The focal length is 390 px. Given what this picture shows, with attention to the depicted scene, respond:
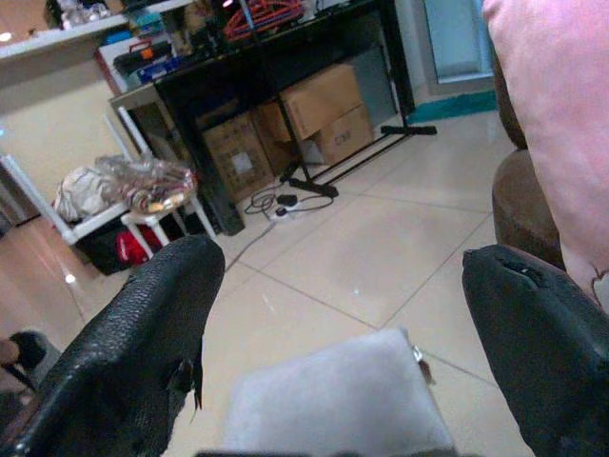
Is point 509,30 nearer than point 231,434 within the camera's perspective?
Yes

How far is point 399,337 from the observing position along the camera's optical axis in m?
0.772

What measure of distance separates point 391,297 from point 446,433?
1.453 ft

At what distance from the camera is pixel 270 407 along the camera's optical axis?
28.00 inches

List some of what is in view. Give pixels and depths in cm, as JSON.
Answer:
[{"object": "grey pillow", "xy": [333, 400], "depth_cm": 67.1}]

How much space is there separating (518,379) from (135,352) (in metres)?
0.073

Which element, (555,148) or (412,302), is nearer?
(555,148)

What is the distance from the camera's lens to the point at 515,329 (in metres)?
0.079

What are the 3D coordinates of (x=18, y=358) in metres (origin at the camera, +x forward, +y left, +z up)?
(1.036, 0.786, -0.353)

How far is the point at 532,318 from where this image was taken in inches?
2.91

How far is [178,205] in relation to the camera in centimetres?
149.5

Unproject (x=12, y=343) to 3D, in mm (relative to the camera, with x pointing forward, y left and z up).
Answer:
(1015, 786, -306)

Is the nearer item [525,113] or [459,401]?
[525,113]

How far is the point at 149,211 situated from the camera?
147.2cm

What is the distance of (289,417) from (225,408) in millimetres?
274

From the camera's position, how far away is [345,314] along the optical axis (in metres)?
1.028

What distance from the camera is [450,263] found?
1.063 m

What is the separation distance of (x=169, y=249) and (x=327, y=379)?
67.9 centimetres
